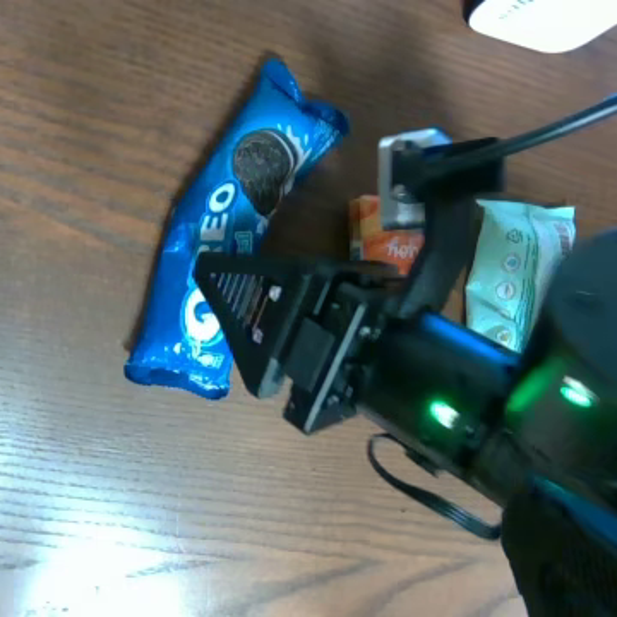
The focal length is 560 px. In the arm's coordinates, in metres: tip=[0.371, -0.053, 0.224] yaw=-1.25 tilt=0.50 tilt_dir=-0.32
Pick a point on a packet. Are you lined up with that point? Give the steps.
Packet: pixel (528, 232)
Spot straight below the gripper: (108, 345)
Gap right in the image: about 0.261 m
Gap up in the image: about 0.069 m
Image right, in the arm's axes = (cos(yaw), sin(yaw)) = (cos(-1.25), sin(-1.25)) = (0.315, -0.949)
Image up, in the arm's axes = (-sin(yaw), cos(yaw)) = (0.949, 0.315)
Move = gap right * image right + gap up * image up = 0.261 * (0.315, -0.949) + 0.069 * (0.949, 0.315) = (0.148, -0.226) m
New position = tip + move = (0.371, -0.053) + (0.148, -0.226) = (0.519, -0.279) m
Length of the move = sqrt(0.148^2 + (-0.226)^2) = 0.270 m
Lined up (within 0.02 m)? 0.270 >= 0.02, so no
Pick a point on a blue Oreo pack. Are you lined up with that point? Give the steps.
Blue Oreo pack: pixel (285, 131)
Spot straight below the gripper: (108, 345)
Gap right in the image: about 0.091 m
Gap up in the image: about 0.118 m
Image right, in the arm's axes = (cos(yaw), sin(yaw)) = (cos(-1.25), sin(-1.25)) = (0.315, -0.949)
Image up, in the arm's axes = (-sin(yaw), cos(yaw)) = (0.949, 0.315)
Move = gap right * image right + gap up * image up = 0.091 * (0.315, -0.949) + 0.118 * (0.949, 0.315) = (0.141, -0.049) m
New position = tip + move = (0.371, -0.053) + (0.141, -0.049) = (0.512, -0.102) m
Length of the move = sqrt(0.141^2 + (-0.049)^2) = 0.149 m
Lined up (within 0.02 m)? 0.149 >= 0.02, so no
